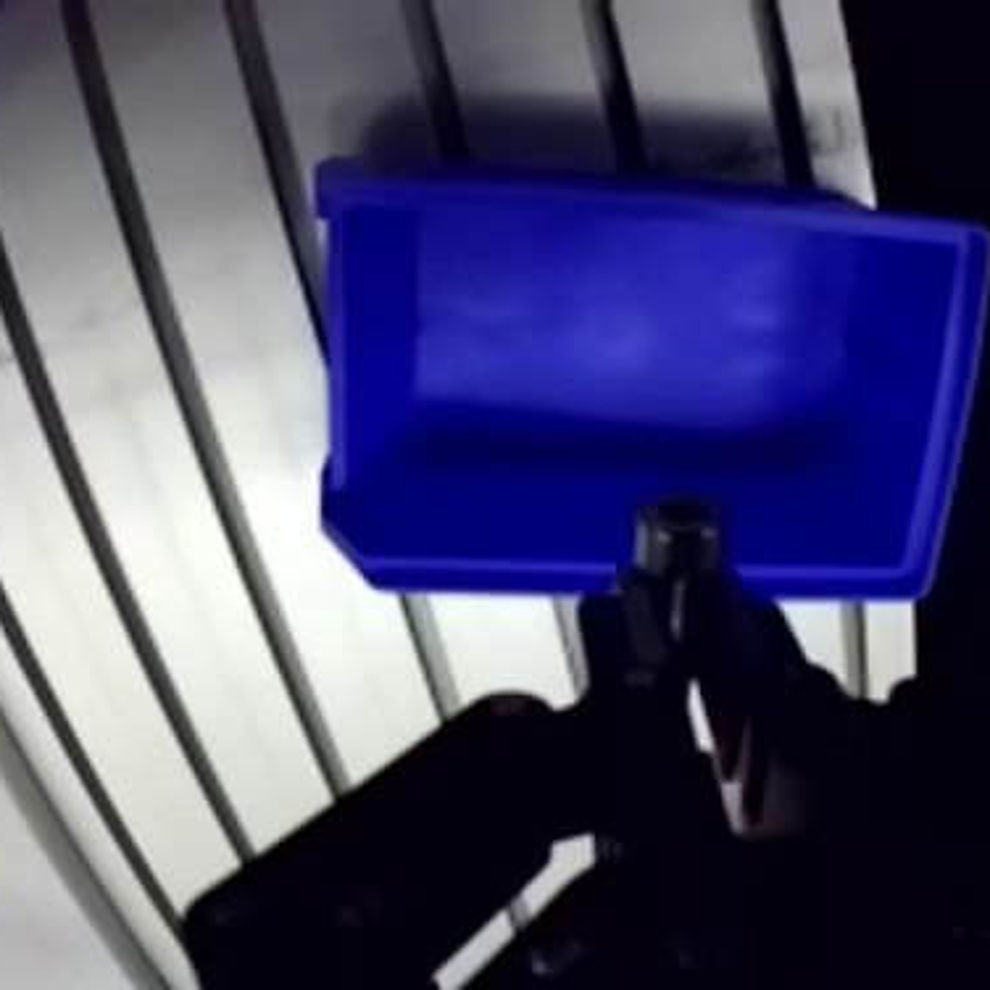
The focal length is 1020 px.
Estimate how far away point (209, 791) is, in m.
0.380
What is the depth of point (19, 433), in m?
0.312
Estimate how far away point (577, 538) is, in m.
0.270
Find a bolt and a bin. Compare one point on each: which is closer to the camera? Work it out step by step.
Bolt: at (680, 535), depth ≈ 16.8 cm
Bin: at (491, 514), depth ≈ 28.0 cm
Depths: 16.8 < 28.0
Closer to the camera: bolt
